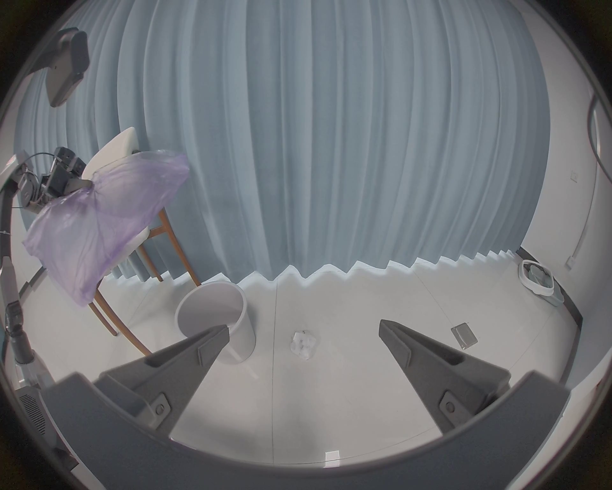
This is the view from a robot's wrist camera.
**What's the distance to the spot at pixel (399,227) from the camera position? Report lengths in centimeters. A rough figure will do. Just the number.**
68

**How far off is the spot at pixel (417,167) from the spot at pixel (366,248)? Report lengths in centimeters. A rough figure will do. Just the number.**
43

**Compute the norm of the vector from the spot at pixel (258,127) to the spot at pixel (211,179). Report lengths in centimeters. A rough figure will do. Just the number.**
24

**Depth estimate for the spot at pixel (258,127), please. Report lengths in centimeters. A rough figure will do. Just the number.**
46

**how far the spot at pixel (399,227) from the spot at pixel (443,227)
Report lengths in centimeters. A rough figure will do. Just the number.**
28

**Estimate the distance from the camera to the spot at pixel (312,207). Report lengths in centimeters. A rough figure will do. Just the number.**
61

